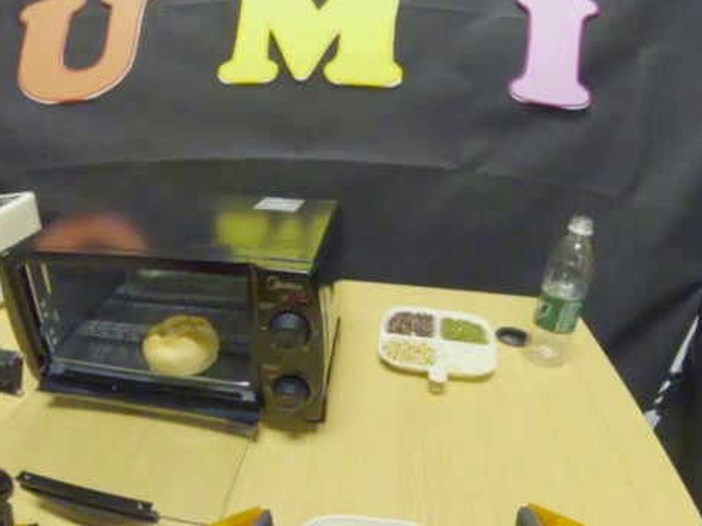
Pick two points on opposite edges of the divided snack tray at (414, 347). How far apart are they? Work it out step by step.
Real span: about 15.8 cm
Edge pixels: (378, 336), (497, 355)
Span in the image = sqrt((497 - 378)^2 + (355 - 336)^2) = 121 px
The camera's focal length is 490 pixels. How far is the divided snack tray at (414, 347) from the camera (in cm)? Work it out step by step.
Distance from the camera = focal length * real span / span in the image = 490 * 15.8 / 121 = 64.0 cm
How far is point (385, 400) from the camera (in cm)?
55.1
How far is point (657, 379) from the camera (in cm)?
111.1
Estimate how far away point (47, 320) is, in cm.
47.5
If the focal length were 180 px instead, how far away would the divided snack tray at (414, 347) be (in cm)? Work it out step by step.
Distance from the camera = focal length * real span / span in the image = 180 * 15.8 / 121 = 23.5 cm
